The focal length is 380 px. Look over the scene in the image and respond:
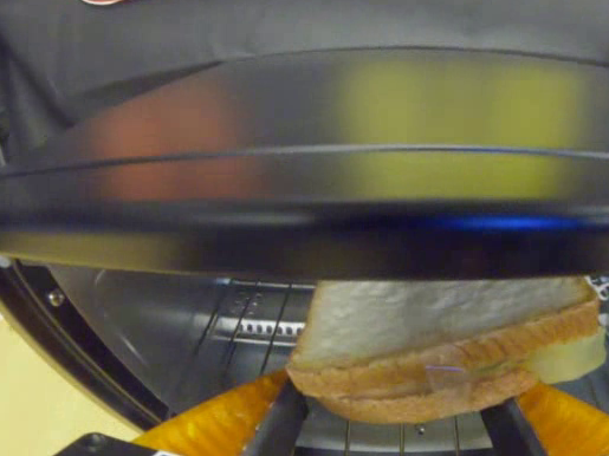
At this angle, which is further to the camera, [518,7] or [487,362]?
[518,7]

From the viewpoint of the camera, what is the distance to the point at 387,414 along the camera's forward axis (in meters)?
0.106

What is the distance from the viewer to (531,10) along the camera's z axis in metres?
0.353

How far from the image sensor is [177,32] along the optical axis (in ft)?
1.464

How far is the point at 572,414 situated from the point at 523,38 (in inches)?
19.71

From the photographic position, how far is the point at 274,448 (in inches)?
4.08

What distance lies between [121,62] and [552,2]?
0.621 meters

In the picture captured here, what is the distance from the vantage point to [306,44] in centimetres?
43.8

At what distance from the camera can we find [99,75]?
48.6cm

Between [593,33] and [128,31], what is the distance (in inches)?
26.33

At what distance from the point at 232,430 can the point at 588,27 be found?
23.76 inches

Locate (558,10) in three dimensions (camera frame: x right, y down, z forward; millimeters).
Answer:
(313, -345, 339)

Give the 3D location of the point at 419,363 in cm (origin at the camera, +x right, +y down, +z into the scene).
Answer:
(3.2, 4.6, 10.2)

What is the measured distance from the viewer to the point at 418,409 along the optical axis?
104 mm

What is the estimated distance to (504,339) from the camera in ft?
0.318

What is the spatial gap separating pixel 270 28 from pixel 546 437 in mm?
526

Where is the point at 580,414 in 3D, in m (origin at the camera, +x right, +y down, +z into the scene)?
(0.082, 0.070, 0.083)

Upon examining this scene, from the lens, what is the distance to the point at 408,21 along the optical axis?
0.402 meters

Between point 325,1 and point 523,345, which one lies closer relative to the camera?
point 523,345

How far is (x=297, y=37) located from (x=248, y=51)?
67 mm
